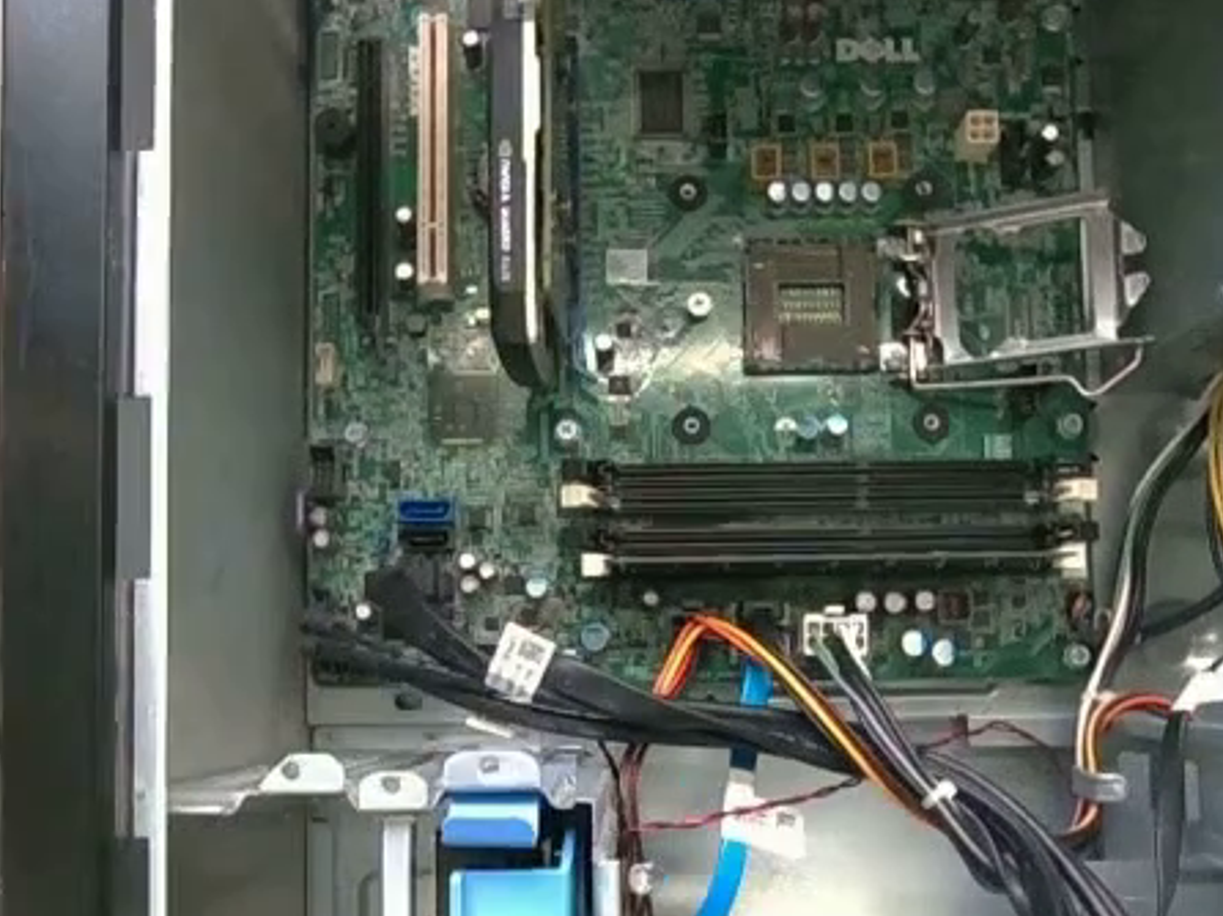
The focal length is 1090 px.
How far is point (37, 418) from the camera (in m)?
0.183
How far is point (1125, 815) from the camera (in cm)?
30.7
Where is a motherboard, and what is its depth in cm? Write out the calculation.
Position in the image: (711, 308)
Endpoints: (312, 306), (1115, 323)
Apparent size = √((1115 − 312)² + (323 − 306)²) = 803 px
Real size ≈ 24.4 cm
Depth = focal length × real size ÷ apparent size = 1090 × 24.4 ÷ 803 = 33.1 cm
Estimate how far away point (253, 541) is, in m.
0.293
